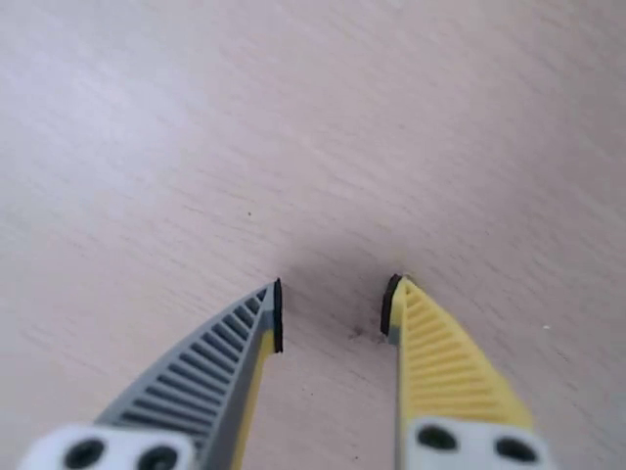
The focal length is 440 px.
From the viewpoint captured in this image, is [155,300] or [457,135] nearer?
[457,135]

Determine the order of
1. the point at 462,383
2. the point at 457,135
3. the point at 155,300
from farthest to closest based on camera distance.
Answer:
the point at 155,300, the point at 457,135, the point at 462,383

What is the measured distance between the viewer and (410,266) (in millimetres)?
122

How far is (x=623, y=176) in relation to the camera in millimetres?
110

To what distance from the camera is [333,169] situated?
113 millimetres

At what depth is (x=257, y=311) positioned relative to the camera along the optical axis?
0.111 metres

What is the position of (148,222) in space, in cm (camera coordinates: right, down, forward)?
(-4.1, -0.2, 12.0)

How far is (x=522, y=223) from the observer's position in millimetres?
116

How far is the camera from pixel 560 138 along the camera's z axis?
10.7cm

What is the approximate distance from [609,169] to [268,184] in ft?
0.278

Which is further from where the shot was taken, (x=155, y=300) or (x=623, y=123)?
(x=155, y=300)

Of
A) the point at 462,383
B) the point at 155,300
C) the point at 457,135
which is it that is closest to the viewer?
the point at 462,383

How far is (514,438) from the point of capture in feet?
0.236

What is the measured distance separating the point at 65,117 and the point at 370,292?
0.299 feet

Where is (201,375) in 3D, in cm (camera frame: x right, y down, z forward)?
(-2.0, 2.9, 8.8)

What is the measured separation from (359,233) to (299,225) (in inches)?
0.63

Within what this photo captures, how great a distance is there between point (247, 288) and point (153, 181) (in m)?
0.039

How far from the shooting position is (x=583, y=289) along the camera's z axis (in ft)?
0.398

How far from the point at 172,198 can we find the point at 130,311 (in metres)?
0.038

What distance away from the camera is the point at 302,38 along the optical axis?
102mm

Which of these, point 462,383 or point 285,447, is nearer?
point 462,383

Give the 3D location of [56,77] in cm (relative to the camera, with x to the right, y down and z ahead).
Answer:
(-5.9, -3.6, 10.7)

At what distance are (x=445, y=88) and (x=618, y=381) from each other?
10.2cm
